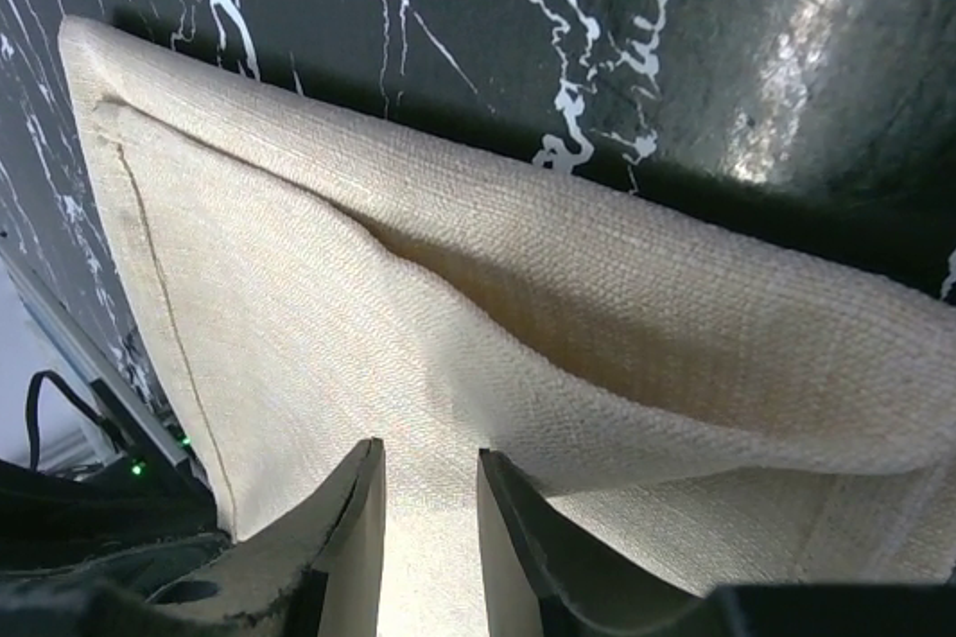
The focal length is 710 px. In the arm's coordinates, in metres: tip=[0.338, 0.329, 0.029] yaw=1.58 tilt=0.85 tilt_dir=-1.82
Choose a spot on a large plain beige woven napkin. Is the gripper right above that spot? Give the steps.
Large plain beige woven napkin: at (750, 410)
Going straight down, the gripper lands at: (470, 429)
Error right in the picture ~ 0.053 m
Error up in the picture ~ 0.040 m
Picture right, in the arm's axes = (cos(yaw), sin(yaw)) = (cos(1.58), sin(1.58)) = (-0.009, 1.000)
Picture up, in the arm's axes = (-sin(yaw), cos(yaw)) = (-1.000, -0.009)
Move = error right * picture right + error up * picture up = 0.053 * (-0.009, 1.000) + 0.040 * (-1.000, -0.009) = (-0.040, 0.053) m
Target = tip + move = (0.338, 0.329) + (-0.040, 0.053) = (0.298, 0.382) m
Distance to move = sqrt((-0.040)**2 + 0.053**2) = 0.066 m
Lined up (within 0.02 m)? 0.066 >= 0.02, so no
